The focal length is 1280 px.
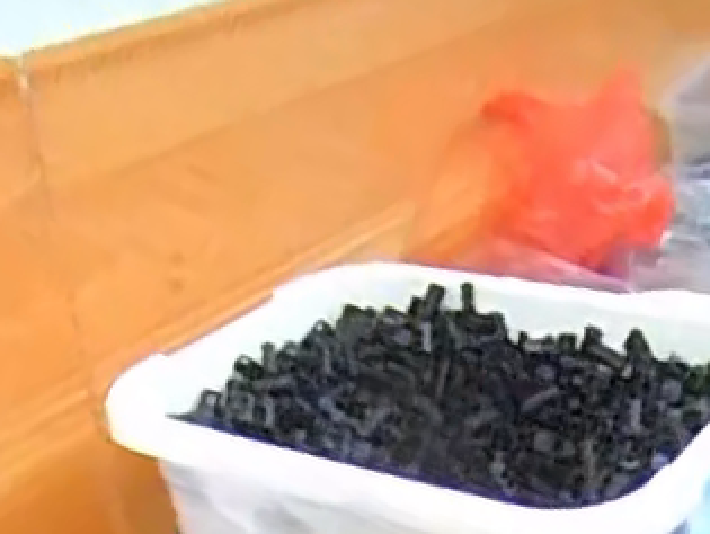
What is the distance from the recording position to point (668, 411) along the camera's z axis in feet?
1.703

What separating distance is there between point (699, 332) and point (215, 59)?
28.1 centimetres

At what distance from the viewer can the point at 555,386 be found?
1.867 feet

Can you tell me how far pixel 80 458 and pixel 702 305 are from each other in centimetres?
29.7

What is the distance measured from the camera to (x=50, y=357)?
0.588m

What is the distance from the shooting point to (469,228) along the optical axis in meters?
0.834

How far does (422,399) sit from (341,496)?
0.465 ft

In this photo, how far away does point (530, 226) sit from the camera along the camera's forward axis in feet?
2.752

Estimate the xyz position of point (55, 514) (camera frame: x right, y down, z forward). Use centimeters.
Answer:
(-14.0, 11.6, 60.3)

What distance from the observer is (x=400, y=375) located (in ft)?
1.938

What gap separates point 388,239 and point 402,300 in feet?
0.584

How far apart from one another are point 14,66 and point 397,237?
324 mm

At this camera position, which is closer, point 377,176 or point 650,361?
point 650,361

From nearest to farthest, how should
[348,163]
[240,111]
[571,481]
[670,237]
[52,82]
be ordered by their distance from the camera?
[571,481]
[52,82]
[240,111]
[348,163]
[670,237]

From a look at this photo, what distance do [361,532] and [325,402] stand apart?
0.419 feet

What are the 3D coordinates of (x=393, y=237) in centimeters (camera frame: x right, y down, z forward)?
(2.5, -1.8, 81.1)

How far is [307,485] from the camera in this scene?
45.7 cm

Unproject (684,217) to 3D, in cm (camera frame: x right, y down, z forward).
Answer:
(22.9, -3.5, 87.8)

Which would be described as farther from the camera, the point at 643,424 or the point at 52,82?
the point at 52,82

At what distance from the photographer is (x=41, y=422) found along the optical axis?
0.590 m

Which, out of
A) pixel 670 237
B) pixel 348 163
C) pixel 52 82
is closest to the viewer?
pixel 52 82

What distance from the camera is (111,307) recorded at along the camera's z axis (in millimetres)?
618
